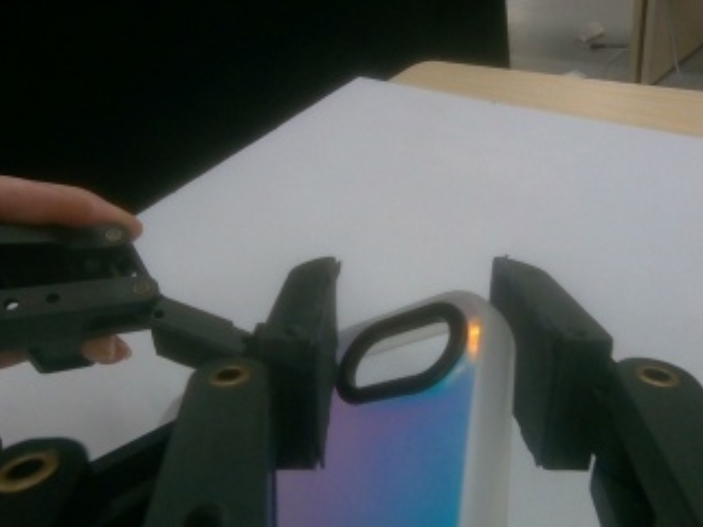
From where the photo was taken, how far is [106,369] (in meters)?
0.307

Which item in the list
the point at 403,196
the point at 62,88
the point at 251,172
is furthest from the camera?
the point at 62,88

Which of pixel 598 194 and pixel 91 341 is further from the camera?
pixel 598 194

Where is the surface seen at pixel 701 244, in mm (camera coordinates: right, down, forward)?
(181, -10, 238)

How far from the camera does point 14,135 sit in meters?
0.777

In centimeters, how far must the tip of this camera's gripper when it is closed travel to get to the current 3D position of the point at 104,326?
9.3

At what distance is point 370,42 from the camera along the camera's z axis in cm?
133.1

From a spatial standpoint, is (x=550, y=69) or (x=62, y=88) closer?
(x=62, y=88)

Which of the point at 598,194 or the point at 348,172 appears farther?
the point at 348,172

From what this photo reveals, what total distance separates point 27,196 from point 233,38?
3.285ft

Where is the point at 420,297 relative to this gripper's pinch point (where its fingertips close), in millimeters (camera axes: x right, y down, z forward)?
(26, 11, 159)

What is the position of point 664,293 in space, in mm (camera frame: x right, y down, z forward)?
(152, 14, 224)

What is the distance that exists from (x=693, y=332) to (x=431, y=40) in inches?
55.78

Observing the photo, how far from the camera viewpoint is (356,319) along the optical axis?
0.272 meters

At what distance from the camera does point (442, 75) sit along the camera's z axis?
530 millimetres

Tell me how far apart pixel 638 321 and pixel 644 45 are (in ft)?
5.310

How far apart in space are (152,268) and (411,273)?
8.28 inches

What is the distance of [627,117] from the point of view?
37.4 cm

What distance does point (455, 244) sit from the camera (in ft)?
0.966

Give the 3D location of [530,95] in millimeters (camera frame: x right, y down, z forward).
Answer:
(169, -159, 443)

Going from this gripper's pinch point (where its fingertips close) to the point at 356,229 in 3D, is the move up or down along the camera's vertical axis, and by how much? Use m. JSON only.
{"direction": "up", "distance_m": 0.033}

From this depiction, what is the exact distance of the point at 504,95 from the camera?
454 mm

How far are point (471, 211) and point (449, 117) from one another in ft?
0.454

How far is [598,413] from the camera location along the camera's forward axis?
0.072 meters

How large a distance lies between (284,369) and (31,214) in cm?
12.6

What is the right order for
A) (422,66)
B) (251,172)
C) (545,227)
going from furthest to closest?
1. (422,66)
2. (251,172)
3. (545,227)

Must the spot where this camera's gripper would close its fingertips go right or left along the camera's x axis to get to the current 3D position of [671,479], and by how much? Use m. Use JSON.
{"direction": "right", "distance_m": 0.021}
